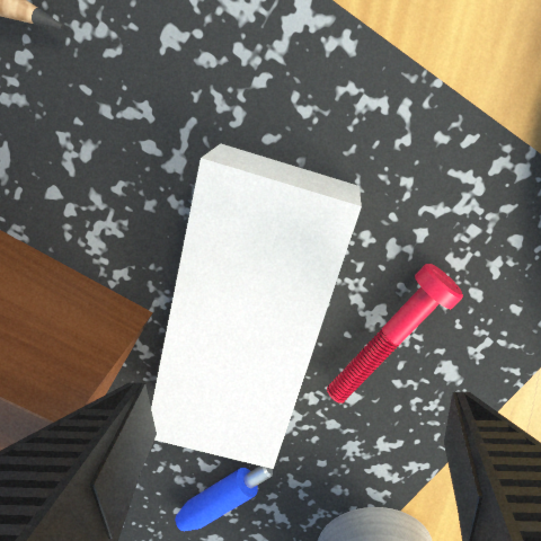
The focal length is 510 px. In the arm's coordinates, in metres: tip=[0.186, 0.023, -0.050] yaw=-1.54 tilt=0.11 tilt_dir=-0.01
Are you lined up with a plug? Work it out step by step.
Plug: pixel (221, 497)
Spot straight below the gripper: (306, 355)
Offset right in the image ~ -0.033 m
Offset up in the image ~ -0.071 m
Image right, in the arm's axes = (cos(yaw), sin(yaw)) = (cos(-1.54), sin(-1.54)) = (0.031, -1.000)
Image up, in the arm's axes = (-sin(yaw), cos(yaw)) = (1.000, 0.031)
Move = offset right * image right + offset up * image up = -0.033 * (0.031, -1.000) + (-0.071) * (1.000, 0.031) = (-0.072, 0.031) m
Goal = tip + move = (0.186, 0.023) + (-0.072, 0.031) = (0.114, 0.054) m
Distance to move = sqrt((-0.072)**2 + 0.031**2) = 0.078 m
Lined up (within 0.02 m)? 0.078 >= 0.02, so no
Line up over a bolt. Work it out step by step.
Bolt: pixel (397, 329)
Spot straight below the gripper: (306, 355)
Offset right in the image ~ 0.027 m
Offset up in the image ~ 0.003 m
Image right, in the arm's axes = (cos(yaw), sin(yaw)) = (cos(-1.54), sin(-1.54)) = (0.031, -1.000)
Image up, in the arm's axes = (-sin(yaw), cos(yaw)) = (1.000, 0.031)
Move = offset right * image right + offset up * image up = 0.027 * (0.031, -1.000) + 0.003 * (1.000, 0.031) = (0.004, -0.027) m
Goal = tip + move = (0.186, 0.023) + (0.004, -0.027) = (0.190, -0.004) m
Distance to move = sqrt(0.004**2 + (-0.027)**2) = 0.027 m
Already lined up (within 0.02 m)? 0.027 >= 0.02, so no
